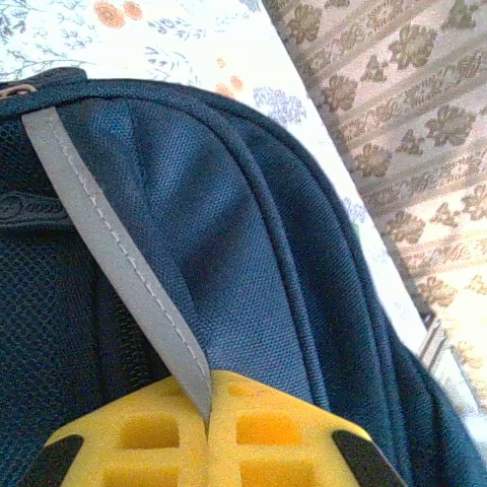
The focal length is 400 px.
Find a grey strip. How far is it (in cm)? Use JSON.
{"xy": [119, 258], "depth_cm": 7.7}
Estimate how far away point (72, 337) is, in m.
0.091
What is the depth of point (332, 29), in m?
0.693
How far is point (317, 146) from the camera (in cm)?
67.4
